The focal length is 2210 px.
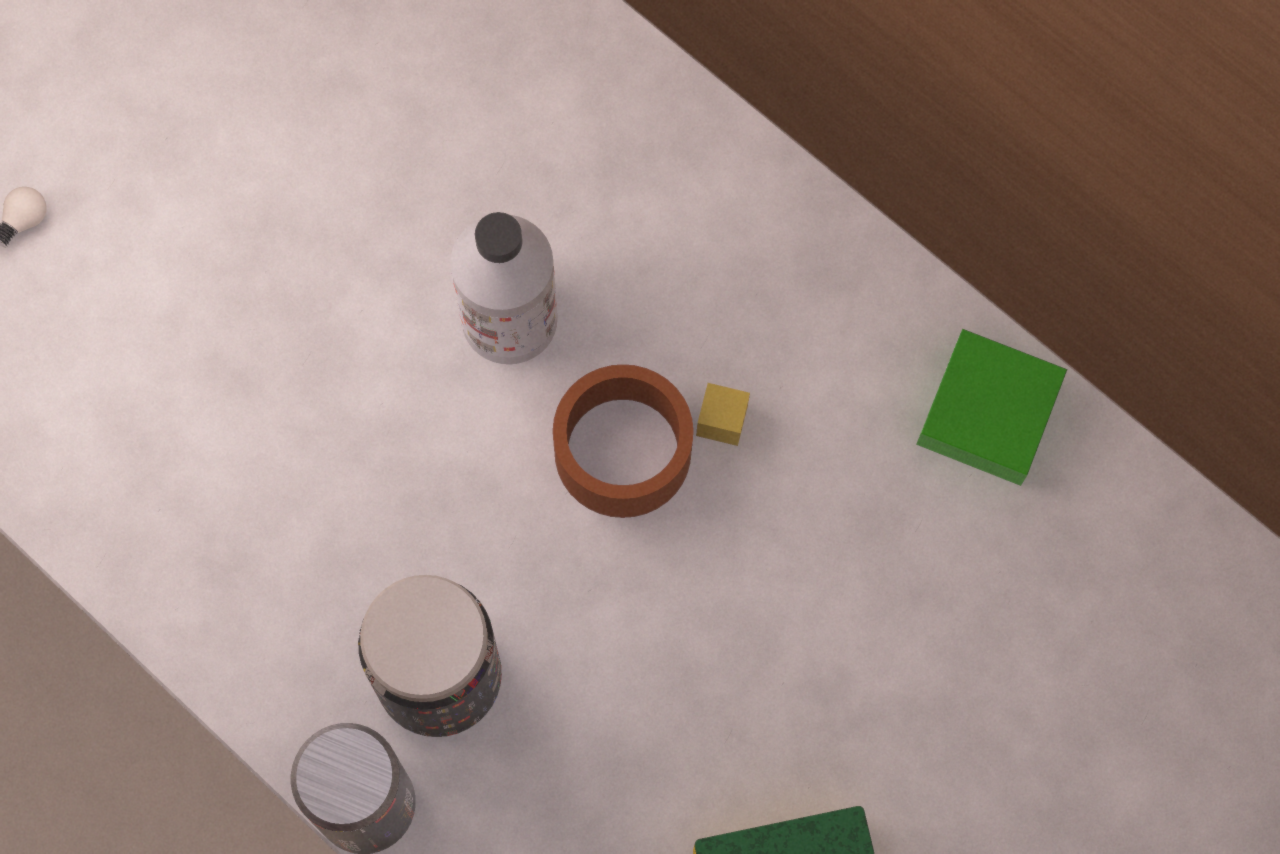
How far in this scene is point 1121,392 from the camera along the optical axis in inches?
76.85

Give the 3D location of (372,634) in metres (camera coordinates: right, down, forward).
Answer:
(-0.165, 0.128, 1.360)

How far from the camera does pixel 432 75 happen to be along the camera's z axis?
5.299 ft

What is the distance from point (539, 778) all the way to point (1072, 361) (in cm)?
74.8

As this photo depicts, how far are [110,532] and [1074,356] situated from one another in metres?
0.888

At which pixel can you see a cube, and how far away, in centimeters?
[722, 414], 150.6 centimeters

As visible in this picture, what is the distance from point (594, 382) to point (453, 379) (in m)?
0.112

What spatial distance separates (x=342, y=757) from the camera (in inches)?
52.78

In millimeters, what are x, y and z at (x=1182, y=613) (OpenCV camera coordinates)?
(368, 126, 1498)

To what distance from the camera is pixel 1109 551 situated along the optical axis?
59.47 inches

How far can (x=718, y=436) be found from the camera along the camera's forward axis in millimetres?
1521

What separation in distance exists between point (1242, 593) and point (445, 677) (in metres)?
0.551

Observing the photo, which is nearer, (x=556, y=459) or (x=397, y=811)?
(x=397, y=811)

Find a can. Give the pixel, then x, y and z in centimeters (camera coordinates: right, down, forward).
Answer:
(353, 788), at (-17.3, 21.8, 133.5)

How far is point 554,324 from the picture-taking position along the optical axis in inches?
60.55

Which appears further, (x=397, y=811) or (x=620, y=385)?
(x=620, y=385)

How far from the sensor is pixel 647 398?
60.04 inches

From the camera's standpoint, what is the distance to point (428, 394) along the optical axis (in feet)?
5.054
